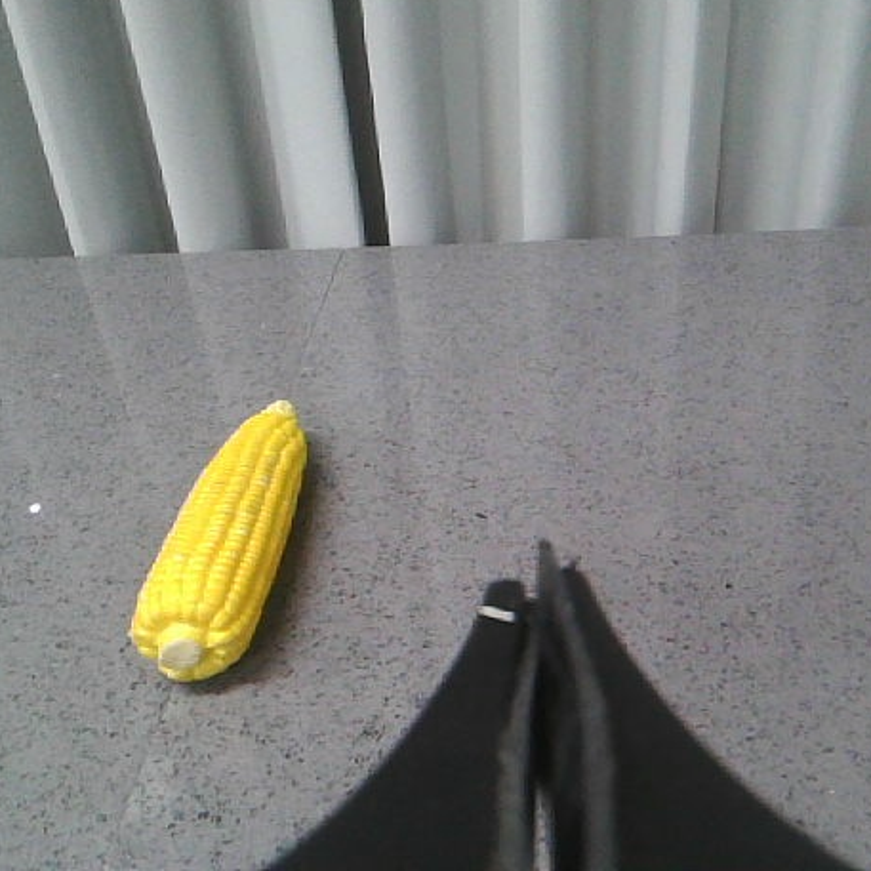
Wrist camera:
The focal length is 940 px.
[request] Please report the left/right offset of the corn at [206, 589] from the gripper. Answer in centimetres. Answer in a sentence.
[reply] The left/right gap between the gripper fingers and the corn at [206, 589] measures 12.8 centimetres to the left.
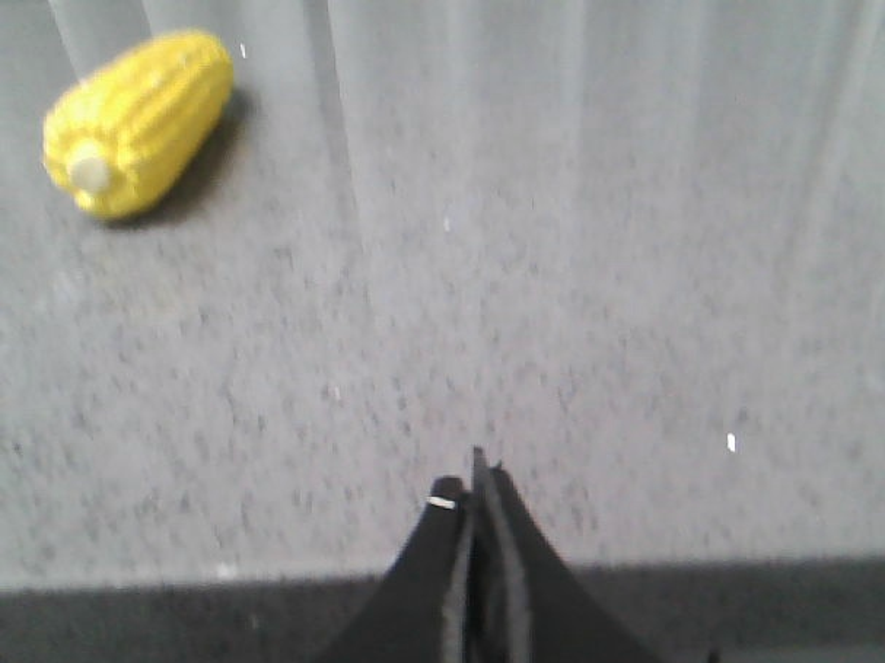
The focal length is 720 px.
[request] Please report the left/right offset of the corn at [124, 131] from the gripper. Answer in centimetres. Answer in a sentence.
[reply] The left/right gap between the gripper fingers and the corn at [124, 131] measures 13.6 centimetres to the left.
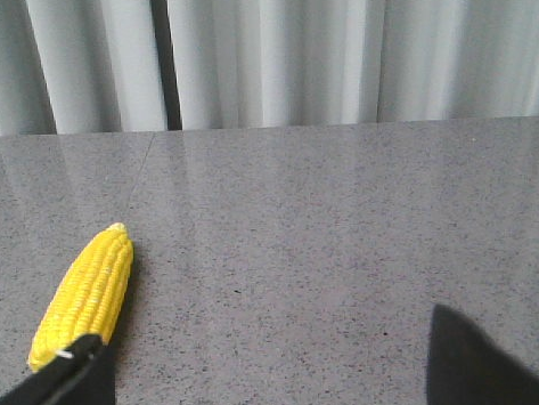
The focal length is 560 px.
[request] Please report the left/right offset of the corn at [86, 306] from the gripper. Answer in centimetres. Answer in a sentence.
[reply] The left/right gap between the gripper fingers and the corn at [86, 306] measures 12.8 centimetres to the left.
